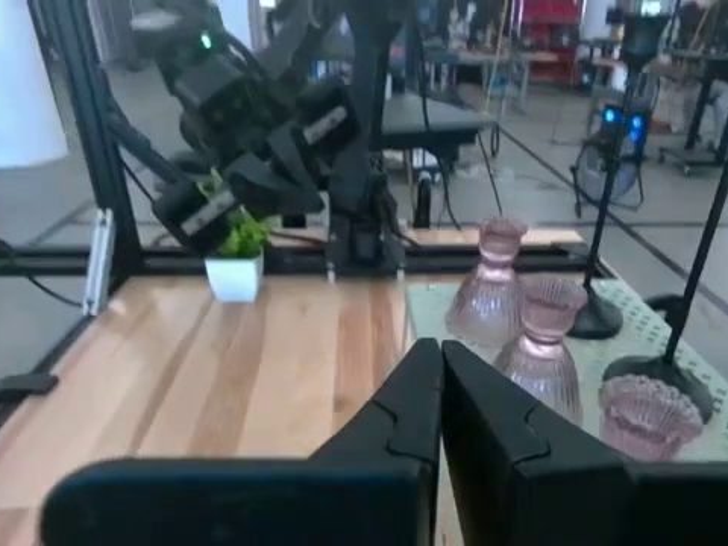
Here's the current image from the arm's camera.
> Tell which is farther away: the wooden table seen at (211, 364) or point (511, 455).
wooden table seen at (211, 364)
> Find the depth of point (3, 187). Measure in metres.
3.48
> Who's closer to the camera, point (628, 152) or point (293, 73)?
point (293, 73)
